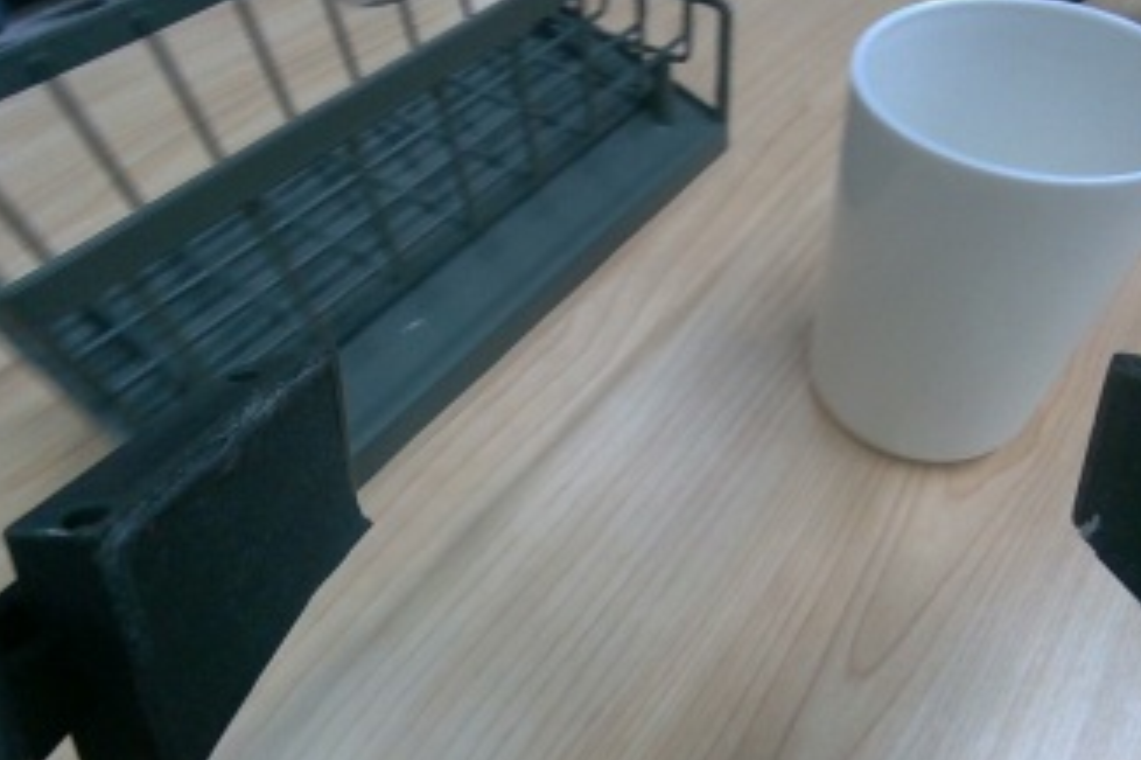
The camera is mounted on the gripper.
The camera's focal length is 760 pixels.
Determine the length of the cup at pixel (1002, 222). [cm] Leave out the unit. 11.7
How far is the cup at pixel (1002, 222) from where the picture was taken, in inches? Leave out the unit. 5.7
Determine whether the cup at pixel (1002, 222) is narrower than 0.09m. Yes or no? Yes.
